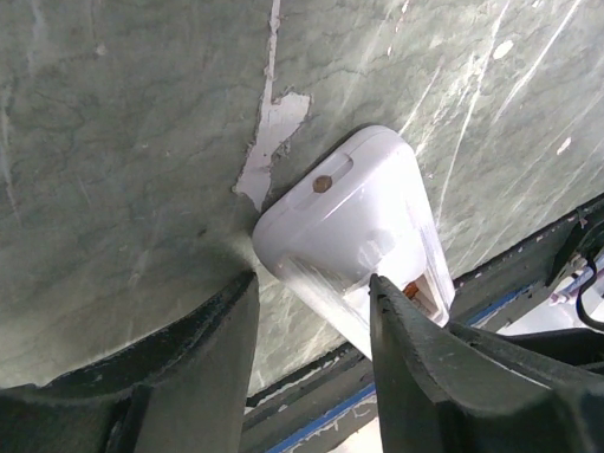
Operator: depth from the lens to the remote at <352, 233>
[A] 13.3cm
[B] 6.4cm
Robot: A
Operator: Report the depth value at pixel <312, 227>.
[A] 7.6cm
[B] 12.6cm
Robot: B
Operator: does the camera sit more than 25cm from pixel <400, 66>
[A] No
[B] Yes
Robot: A
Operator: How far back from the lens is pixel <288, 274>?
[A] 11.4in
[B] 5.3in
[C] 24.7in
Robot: B
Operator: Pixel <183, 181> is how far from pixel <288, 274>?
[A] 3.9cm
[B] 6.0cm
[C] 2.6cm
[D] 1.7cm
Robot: A
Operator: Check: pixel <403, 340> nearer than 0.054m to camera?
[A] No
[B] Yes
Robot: A
